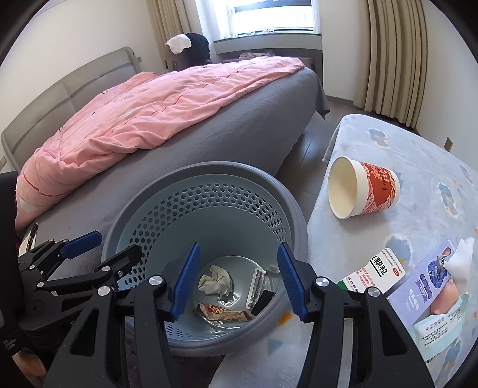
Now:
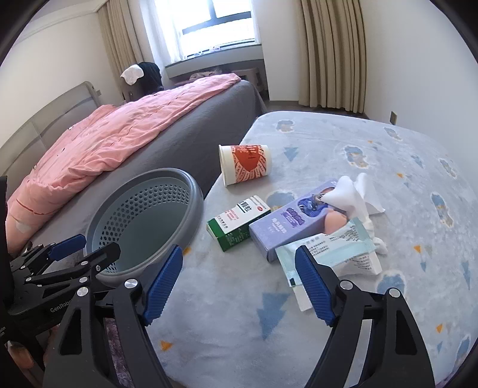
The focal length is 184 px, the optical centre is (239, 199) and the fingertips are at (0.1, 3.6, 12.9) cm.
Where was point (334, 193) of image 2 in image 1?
[455, 261]
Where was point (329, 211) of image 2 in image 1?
[447, 280]
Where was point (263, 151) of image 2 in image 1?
[394, 181]
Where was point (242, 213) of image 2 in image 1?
[378, 277]
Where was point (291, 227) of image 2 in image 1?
[422, 302]
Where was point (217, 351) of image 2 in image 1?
out of view
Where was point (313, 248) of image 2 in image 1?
[438, 330]
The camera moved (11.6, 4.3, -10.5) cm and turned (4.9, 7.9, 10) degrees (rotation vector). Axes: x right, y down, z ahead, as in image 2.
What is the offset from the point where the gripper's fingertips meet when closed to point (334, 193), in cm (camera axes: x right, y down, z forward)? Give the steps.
In image 1: (455, 261)
Lens distortion: too large to triangulate
Depth ≈ 21.2 cm
Right of the camera ≈ 12.0 cm
Down from the camera ≈ -0.8 cm
From the fingertips = (right, down, depth) - fingertips = (12.0, -0.8, 21.2) - (0.1, 3.6, 12.9) = (11.9, -4.4, 8.3) cm
Would closing now pinch that exact spot? no
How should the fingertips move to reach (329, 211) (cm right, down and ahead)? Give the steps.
In image 1: (447, 280)
Lens distortion: too large to triangulate
Depth ≈ 20.2 cm
Right of the camera ≈ 10.8 cm
Down from the camera ≈ 1.4 cm
From the fingertips = (right, down, depth) - fingertips = (10.8, 1.4, 20.2) - (0.1, 3.6, 12.9) = (10.7, -2.2, 7.3) cm
Would closing now pinch that exact spot? no
